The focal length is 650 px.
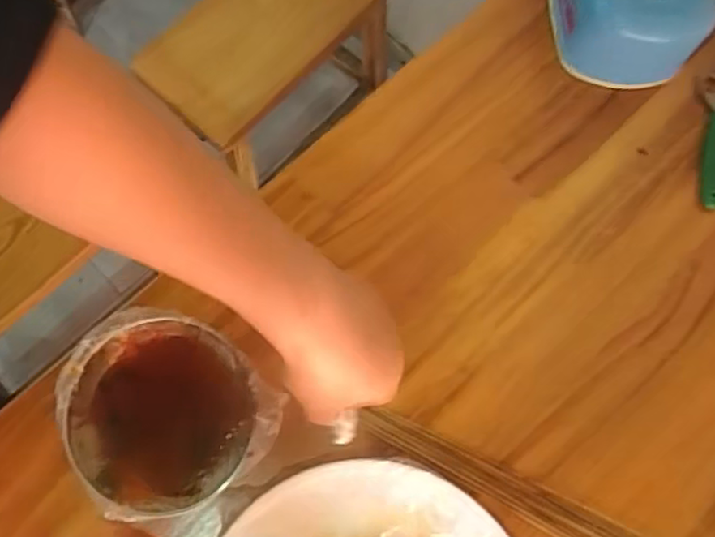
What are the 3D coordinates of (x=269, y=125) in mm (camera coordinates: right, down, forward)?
(-206, -335, 1503)

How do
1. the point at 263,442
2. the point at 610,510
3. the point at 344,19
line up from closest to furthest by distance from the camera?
the point at 263,442 < the point at 610,510 < the point at 344,19

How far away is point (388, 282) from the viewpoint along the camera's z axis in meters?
0.570

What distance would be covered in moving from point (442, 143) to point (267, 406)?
0.956ft

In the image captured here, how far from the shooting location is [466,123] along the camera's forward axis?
613 millimetres

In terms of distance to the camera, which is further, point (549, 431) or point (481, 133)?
point (481, 133)

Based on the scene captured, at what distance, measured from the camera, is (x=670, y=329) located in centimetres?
57.6

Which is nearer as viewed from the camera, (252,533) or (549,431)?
(252,533)

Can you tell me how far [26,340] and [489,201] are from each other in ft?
3.419

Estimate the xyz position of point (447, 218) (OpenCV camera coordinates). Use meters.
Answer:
(0.080, -0.045, 0.588)

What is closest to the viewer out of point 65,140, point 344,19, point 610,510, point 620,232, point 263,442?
point 65,140

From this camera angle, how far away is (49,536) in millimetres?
496

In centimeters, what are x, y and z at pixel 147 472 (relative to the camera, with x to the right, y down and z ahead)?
(-15.9, 15.3, 48.5)

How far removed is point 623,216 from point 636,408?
0.549 feet

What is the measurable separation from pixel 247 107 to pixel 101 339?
1.854 ft

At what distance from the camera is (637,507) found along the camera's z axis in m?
0.541

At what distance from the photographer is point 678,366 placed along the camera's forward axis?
0.571m

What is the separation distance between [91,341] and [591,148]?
46.7 centimetres

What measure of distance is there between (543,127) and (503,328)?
0.642ft

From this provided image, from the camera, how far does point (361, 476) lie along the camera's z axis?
1.623 ft

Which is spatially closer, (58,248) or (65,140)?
(65,140)

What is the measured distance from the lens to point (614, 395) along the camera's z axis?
56.1cm

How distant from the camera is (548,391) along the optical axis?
1.826 ft
